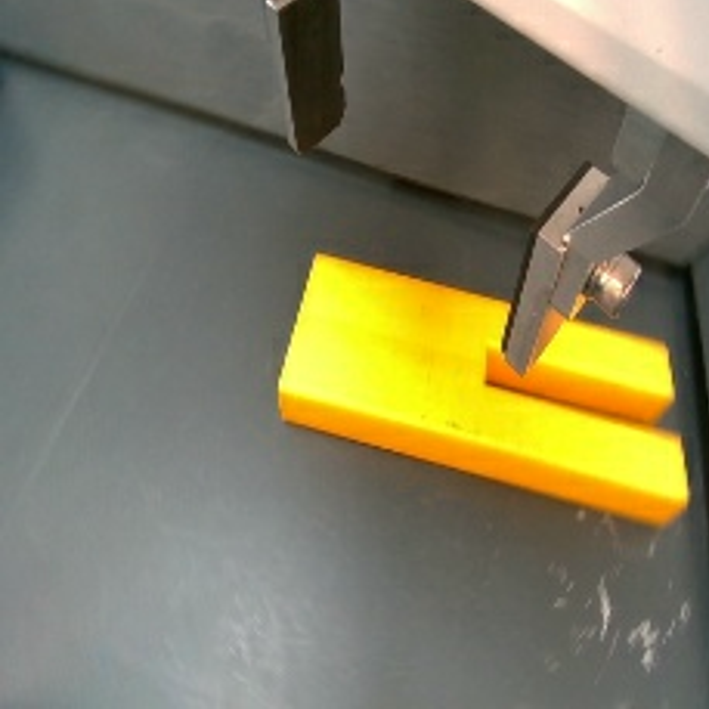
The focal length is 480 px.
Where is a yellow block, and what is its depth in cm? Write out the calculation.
Location: (376, 357)
Edges: (296, 333), (680, 442)
Apparent span = sqrt((680 - 296)**2 + (442 - 333)**2) = 399 px
Real span ~ 14.8 cm
Depth = focal length * real span / apparent span = 480 * 14.8 / 399 = 17.8 cm
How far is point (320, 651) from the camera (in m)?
0.16
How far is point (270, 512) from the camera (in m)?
0.17
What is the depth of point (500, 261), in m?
0.24
